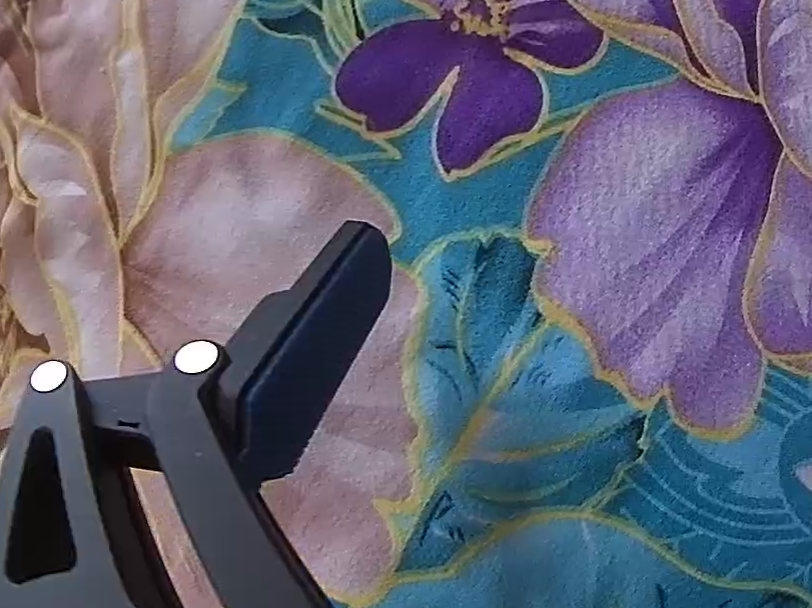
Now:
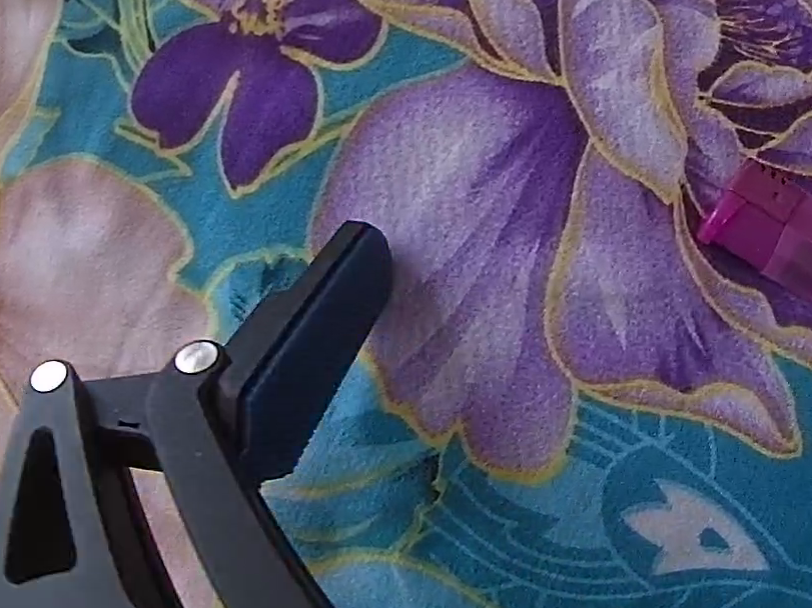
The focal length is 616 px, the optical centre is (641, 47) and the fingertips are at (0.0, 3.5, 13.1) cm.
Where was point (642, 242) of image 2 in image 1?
out of view
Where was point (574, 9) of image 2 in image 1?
[769, 39]
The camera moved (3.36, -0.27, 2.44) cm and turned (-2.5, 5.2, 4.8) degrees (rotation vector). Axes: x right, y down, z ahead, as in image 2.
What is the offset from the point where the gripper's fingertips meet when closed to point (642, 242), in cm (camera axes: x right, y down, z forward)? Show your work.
Same point in image 1: out of view, so can't triangulate
Estimated depth ≈ 11.7 cm
Right of the camera = (x − centre x) × depth / focal length = (642 − 641) × 11.7 / 616 = 0.0 cm
Down from the camera = (y − centre y) × depth / focal length = (242 − 47) × 11.7 / 616 = 3.7 cm
Offset = (right, down, depth) − fingertips = (0.0, 3.7, 11.7) − (0.0, 3.5, 13.1) = (0.0, 0.2, -1.4) cm
Between the fingers? yes
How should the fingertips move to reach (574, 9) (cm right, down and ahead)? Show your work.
Same point in image 1: (769, 39)
Lens distortion: small
With the camera's turn undone = (769, 39) rotated by (2.5, -5.2, -4.8) degrees = (710, 4)
Disparity in x = 710 − 574 = 136 px
Pixels from centre = 710 − 641 = 69 px
Depth = (focal length × move right − pixels from centre × move ahead) / disparity = (616 × 3.36 − 69 × 2.44) / 136 = (2069.76 − 168.36) / 136 = 1901.4 / 136 = 14.0 cm
Right of the camera = (x − centre x) × depth / focal length = (574 − 641) × 14.0 / 616 = -1.5 cm
Down from the camera = (y − centre y) × depth / focal length = (9 − 47) × 14.0 / 616 = -0.9 cm
Offset = (right, down, depth) − fingertips = (-1.5, -0.9, 14.0) − (0.0, 3.5, 13.1) = (-1.5, -4.4, 0.9) cm
Between the fingers? no
